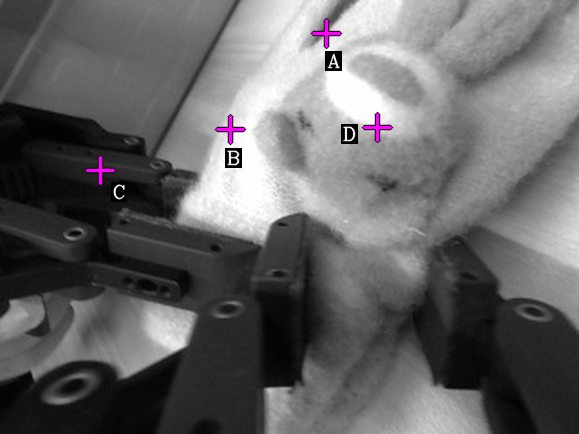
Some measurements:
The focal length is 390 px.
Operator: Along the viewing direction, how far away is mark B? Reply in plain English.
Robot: The photo places mark B at a depth of 11.2 centimeters.
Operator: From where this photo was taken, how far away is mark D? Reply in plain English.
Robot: In camera coordinates, mark D has a depth of 6.9 centimeters.
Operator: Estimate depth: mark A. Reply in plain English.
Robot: The range from the camera to mark A is 10.3 centimeters.
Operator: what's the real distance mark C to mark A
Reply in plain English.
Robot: The distance separating mark C and mark A is roughly 9.5 centimeters.
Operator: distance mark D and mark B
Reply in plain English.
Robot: Straight-line distance, mark D to mark B: 5.5 centimeters.
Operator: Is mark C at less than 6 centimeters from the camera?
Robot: no
